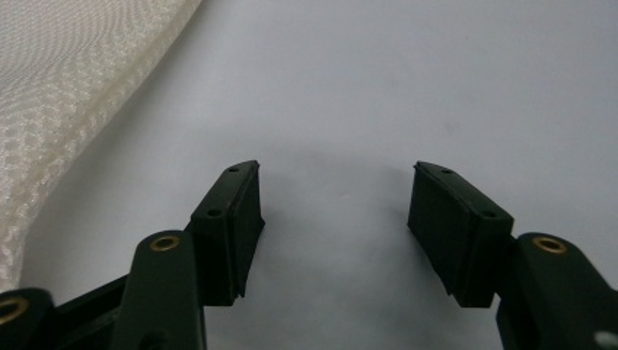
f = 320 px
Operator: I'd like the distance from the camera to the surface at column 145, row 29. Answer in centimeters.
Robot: About 13.9 centimeters.
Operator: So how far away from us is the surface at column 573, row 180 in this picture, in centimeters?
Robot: The camera is 12.5 centimeters from the surface at column 573, row 180.
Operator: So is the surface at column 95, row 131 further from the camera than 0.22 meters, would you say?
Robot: No.
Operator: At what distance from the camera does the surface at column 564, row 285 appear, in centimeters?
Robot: I'd estimate 5.4 centimeters.
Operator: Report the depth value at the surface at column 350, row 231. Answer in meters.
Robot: Somewhere near 0.109 meters.
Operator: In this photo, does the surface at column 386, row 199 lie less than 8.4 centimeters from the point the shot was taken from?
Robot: No.
